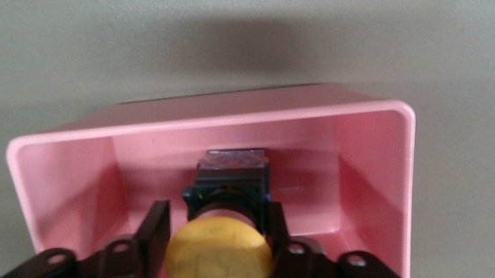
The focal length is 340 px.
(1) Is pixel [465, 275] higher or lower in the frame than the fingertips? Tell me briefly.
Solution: Pixel [465, 275] is lower in the frame.
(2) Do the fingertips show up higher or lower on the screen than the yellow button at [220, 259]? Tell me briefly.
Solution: The fingertips are higher in the image.
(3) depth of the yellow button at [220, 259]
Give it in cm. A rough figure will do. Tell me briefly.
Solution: 12 centimetres or so.
